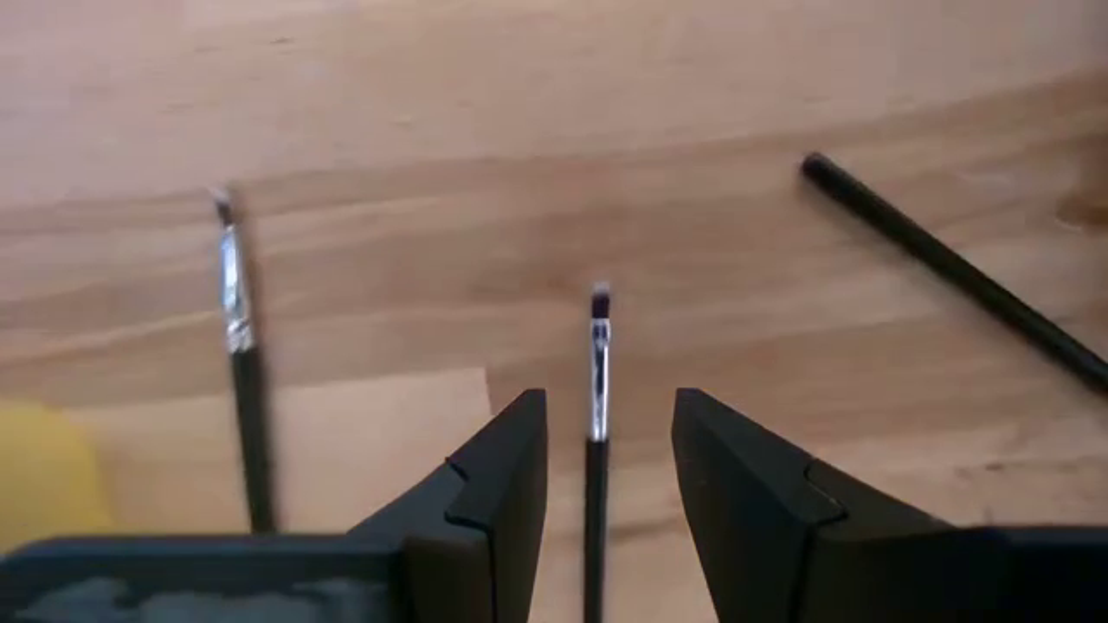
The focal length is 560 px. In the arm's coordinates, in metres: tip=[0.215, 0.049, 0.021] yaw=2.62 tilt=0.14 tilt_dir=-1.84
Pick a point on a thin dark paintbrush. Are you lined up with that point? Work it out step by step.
Thin dark paintbrush: pixel (598, 390)
Where the gripper would land: (611, 351)
Offset right in the picture ≈ -0.003 m
Offset up in the picture ≈ -0.010 m
Picture right, in the arm's axes = (cos(yaw), sin(yaw)) = (cos(2.62), sin(2.62)) = (-0.867, 0.498)
Picture up, in the arm's axes = (-sin(yaw), cos(yaw)) = (-0.498, -0.867)
Move = offset right * picture right + offset up * picture up = -0.003 * (-0.867, 0.498) + (-0.010) * (-0.498, -0.867) = (0.008, 0.007) m
Goal = tip + move = (0.215, 0.049) + (0.008, 0.007) = (0.223, 0.056) m
Length of the move = sqrt(0.008^2 + 0.007^2) = 0.011 m
Lined up (within 0.02 m)? 0.011 < 0.02, so yes
